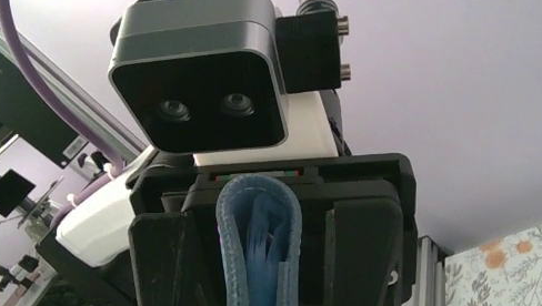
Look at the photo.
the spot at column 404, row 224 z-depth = 6.7 in
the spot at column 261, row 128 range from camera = 5.6 in
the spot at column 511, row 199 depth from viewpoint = 26.5 in
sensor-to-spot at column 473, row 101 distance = 23.6 in
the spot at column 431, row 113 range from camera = 24.7 in
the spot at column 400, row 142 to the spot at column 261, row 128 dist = 22.0 in
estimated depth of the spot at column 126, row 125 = 31.0 in
